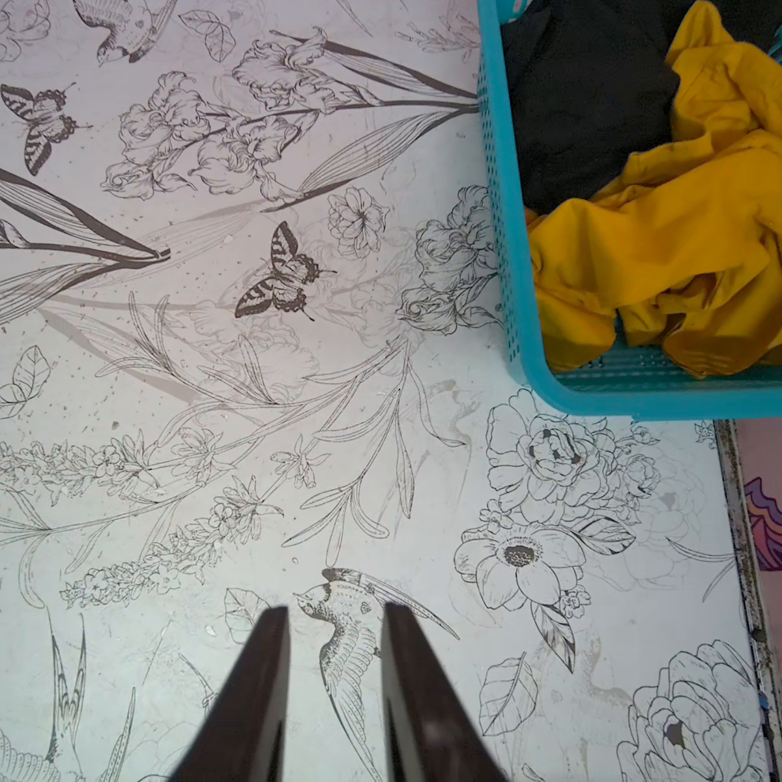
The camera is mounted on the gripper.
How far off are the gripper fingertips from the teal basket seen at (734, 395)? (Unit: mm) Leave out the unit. 287
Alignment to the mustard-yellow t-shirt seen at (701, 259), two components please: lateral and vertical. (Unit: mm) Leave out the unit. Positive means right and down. +225, -31
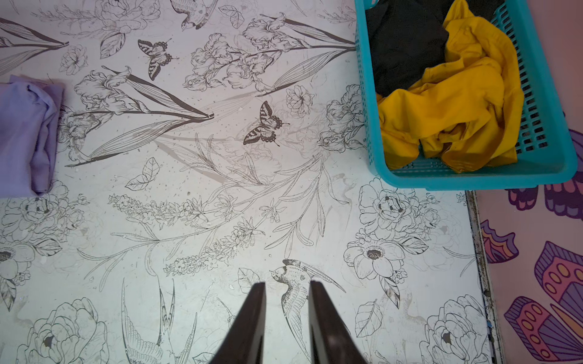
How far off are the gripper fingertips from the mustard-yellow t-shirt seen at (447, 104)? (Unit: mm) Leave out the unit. 314
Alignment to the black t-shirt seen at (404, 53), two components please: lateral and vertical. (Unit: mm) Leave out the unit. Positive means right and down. +178, -107
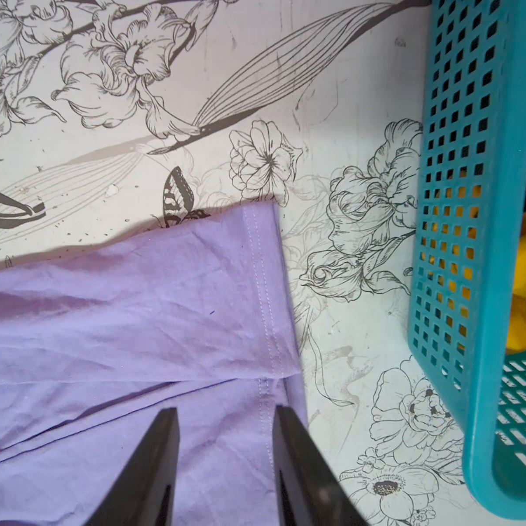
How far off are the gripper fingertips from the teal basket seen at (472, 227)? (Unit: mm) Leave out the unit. 163
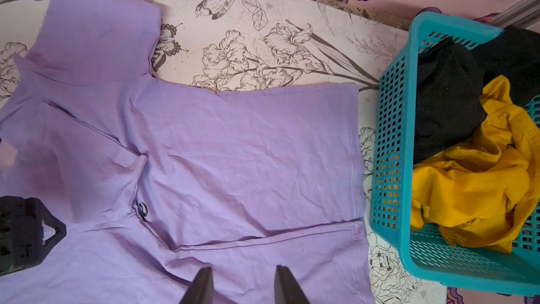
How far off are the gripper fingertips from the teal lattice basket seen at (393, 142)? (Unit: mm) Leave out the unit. 337
